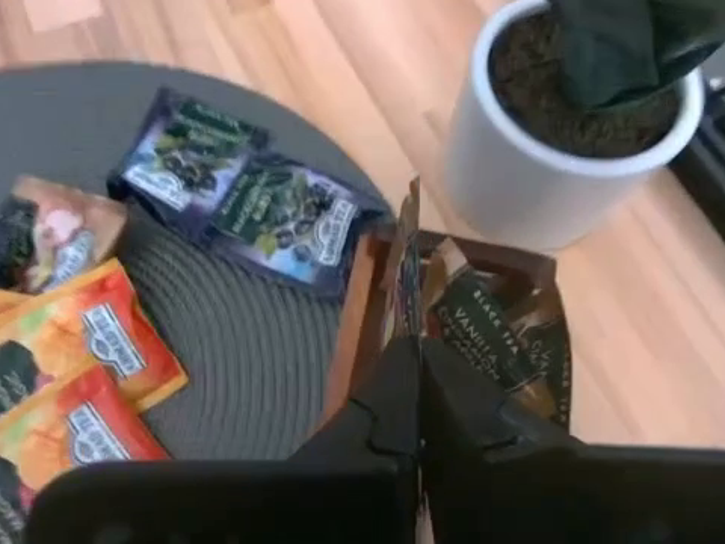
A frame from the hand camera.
what is distance of the surface at (713, 233) to the camera
(in inches) Leave out the unit.

10.0

What distance is there between the surface at (92, 102) and the brown sachet at pixel (494, 340)? (in inches) Leave out the unit.

9.8

Depth of the brown sachet at pixel (494, 340) from the viewer? (in inches) Leave out the unit.

6.1

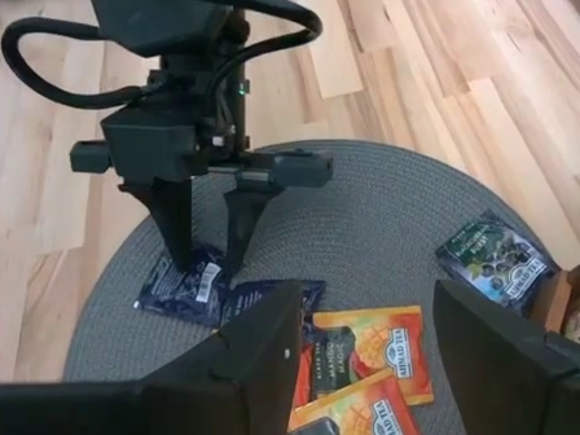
what is distance of the surface at (111, 301) to the camera
(in inches) Leave out the unit.

13.6

What distance is there between the surface at (495, 223) and the surface at (570, 42)? (in inches) Leave out the unit.

8.9

Depth of the surface at (421, 185) from the viewer? (in inches) Leave out the unit.

13.4

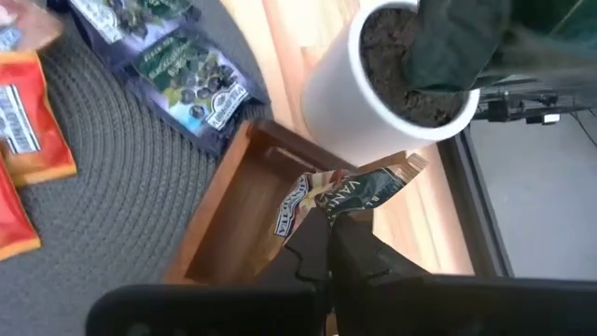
what is distance of the surface at (88, 75) to the camera
(in inches) Leave out the unit.

6.9

What distance is there between the pale vanilla sachet at pixel (340, 194) and the surface at (363, 17)? (in inches) Leave out the unit.

4.4

Depth of the surface at (364, 77) from the viewer? (in inches) Leave out the unit.

6.4

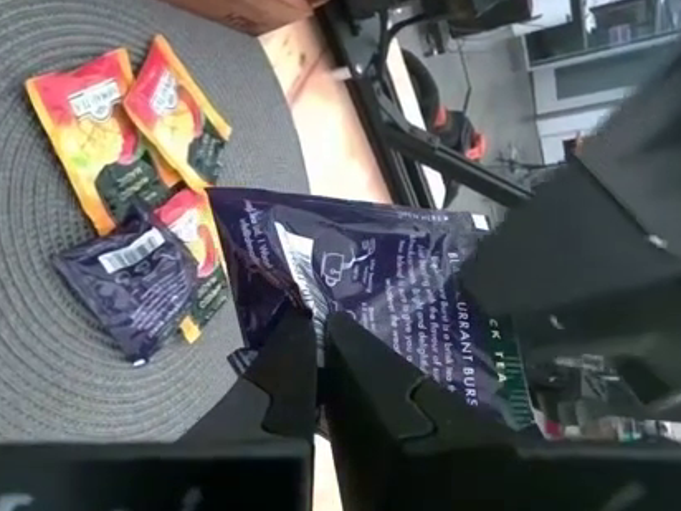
what is distance of the surface at (670, 306) to the camera
(in inches) Leave out the unit.

6.1

What distance is there between the surface at (551, 12) and the dark blue sachet at pixel (374, 301)? (in inches) Leave out the unit.

161.0

Depth of the surface at (118, 321) from the viewer? (in inches) Leave out the unit.

9.6

